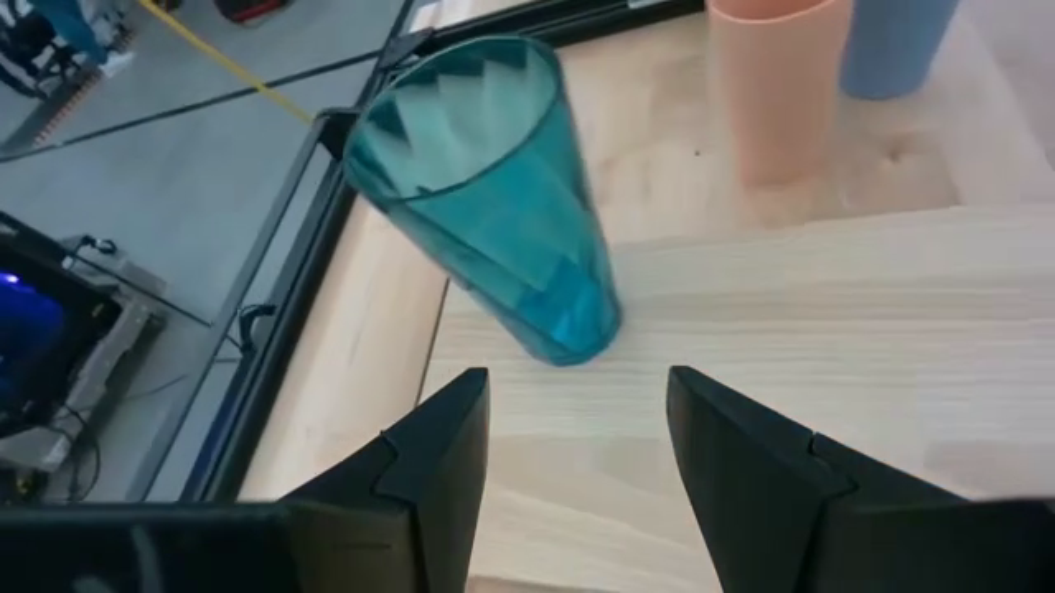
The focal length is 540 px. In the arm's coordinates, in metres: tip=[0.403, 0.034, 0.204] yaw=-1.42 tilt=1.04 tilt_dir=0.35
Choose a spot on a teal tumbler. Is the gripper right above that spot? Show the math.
Teal tumbler: at (464, 158)
Going straight down, the gripper lands at: (678, 560)
Gap right in the picture ≈ -0.059 m
Gap up in the picture ≈ 0.153 m
Picture right, in the arm's axes = (cos(yaw), sin(yaw)) = (cos(-1.42), sin(-1.42)) = (0.150, -0.989)
Picture up, in the arm's axes = (-sin(yaw), cos(yaw)) = (0.989, 0.150)
Move = gap right × picture right + gap up × picture up = -0.059 × (0.150, -0.989) + 0.153 × (0.989, 0.150) = (0.142, 0.081) m
New position = tip + move = (0.403, 0.034) + (0.142, 0.081) = (0.545, 0.115) m
Length of the move = √(0.142² + 0.081²) = 0.163 m
Lined up (within 0.02 m)? 0.163 ≥ 0.02, so no
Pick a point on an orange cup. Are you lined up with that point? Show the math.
Orange cup: at (778, 38)
Going straight down, the gripper lands at: (678, 560)
Gap right in the picture ≈ 0.101 m
Gap up in the picture ≈ 0.230 m
Picture right, in the arm's axes = (cos(yaw), sin(yaw)) = (cos(-1.42), sin(-1.42)) = (0.150, -0.989)
Picture up, in the arm's axes = (-sin(yaw), cos(yaw)) = (0.989, 0.150)
Move = gap right × picture right + gap up × picture up = 0.101 × (0.150, -0.989) + 0.230 × (0.989, 0.150) = (0.243, -0.065) m
New position = tip + move = (0.403, 0.034) + (0.243, -0.065) = (0.646, -0.031) m
Length of the move = √(0.243² + (-0.065)²) = 0.252 m
Lined up (within 0.02 m)? 0.252 ≥ 0.02, so no
